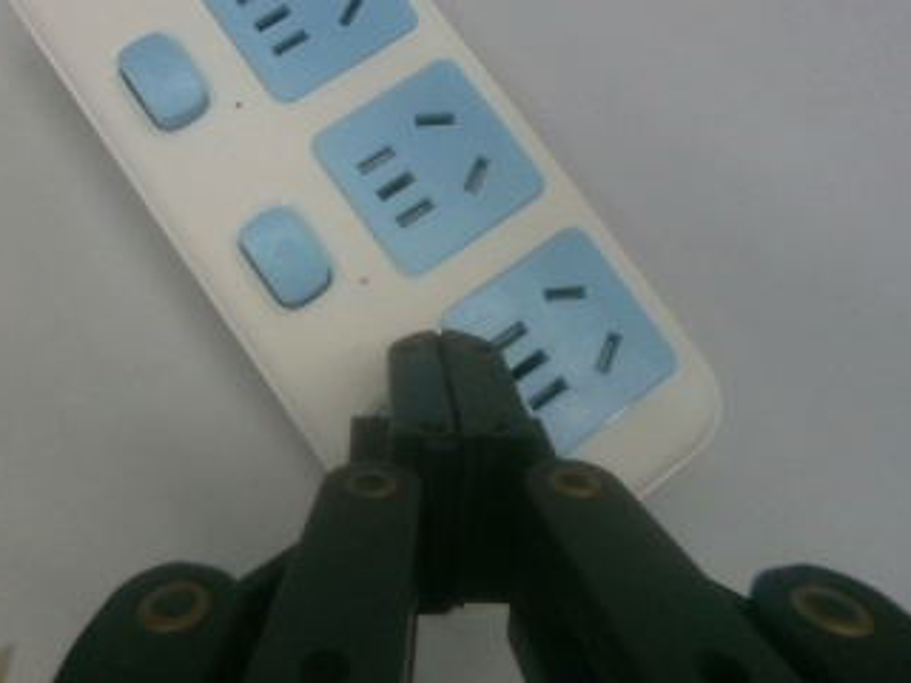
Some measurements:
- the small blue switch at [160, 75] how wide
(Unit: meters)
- Approximately 0.012 meters.
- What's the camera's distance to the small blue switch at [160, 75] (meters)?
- Approximately 0.115 meters.
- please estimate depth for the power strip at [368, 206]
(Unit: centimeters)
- Approximately 11.5 centimeters.
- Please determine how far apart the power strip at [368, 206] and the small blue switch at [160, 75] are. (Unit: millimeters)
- Approximately 46 millimeters.
